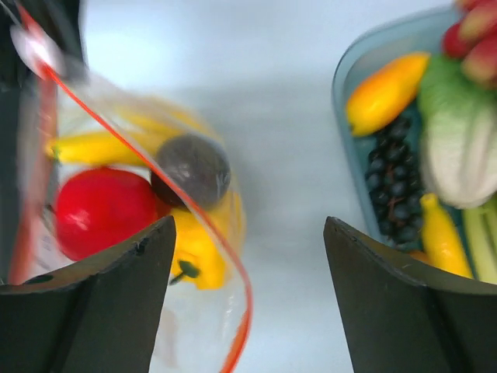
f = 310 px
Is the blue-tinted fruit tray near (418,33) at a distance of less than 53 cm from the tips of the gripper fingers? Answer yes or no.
Yes
